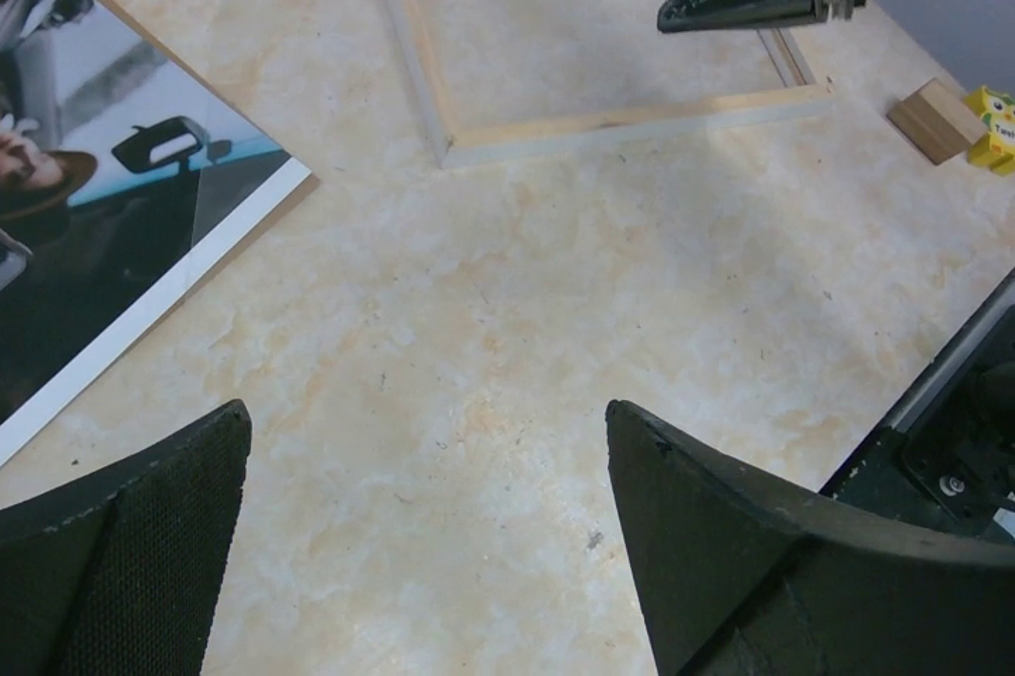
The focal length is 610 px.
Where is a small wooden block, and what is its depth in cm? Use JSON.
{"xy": [939, 123], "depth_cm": 48.9}
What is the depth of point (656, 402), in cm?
39.4
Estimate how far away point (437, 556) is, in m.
0.341
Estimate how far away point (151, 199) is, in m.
0.368
